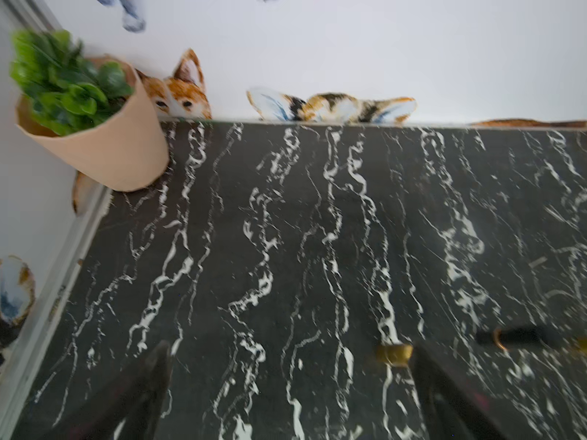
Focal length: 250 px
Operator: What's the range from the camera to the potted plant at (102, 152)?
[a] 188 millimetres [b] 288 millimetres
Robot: b
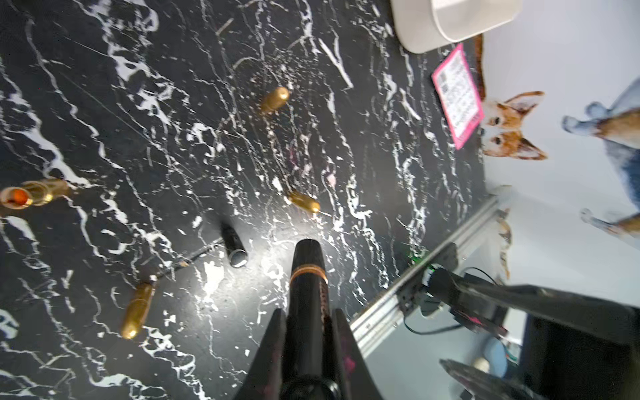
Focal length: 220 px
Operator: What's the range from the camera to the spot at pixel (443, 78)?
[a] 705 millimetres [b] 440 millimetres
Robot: b
